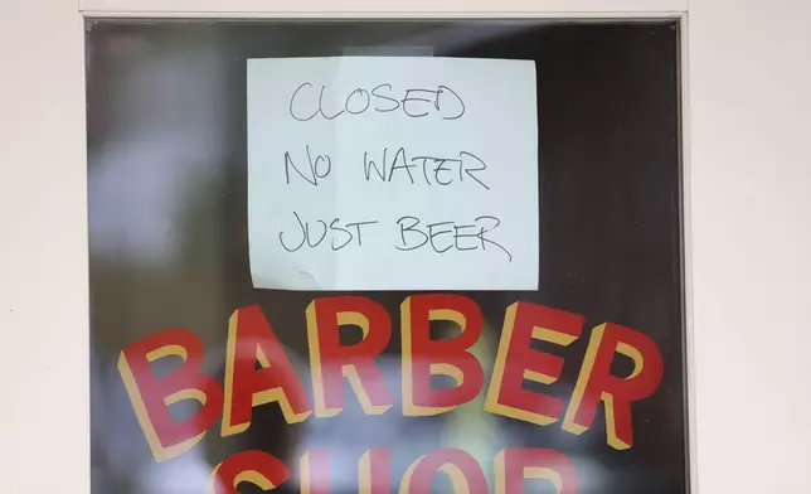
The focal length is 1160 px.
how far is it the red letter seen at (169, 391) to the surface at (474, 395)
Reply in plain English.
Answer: ~293 mm
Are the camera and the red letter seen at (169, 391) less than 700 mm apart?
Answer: Nope.
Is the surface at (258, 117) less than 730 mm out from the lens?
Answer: Nope.
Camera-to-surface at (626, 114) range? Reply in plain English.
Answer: 1130 mm or so.
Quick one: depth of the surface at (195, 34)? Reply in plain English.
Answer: Roughly 1119 mm.
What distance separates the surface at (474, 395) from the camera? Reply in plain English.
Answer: Looks like 1116 mm.
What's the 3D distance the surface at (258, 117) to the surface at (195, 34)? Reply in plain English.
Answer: The distance is about 101 mm.
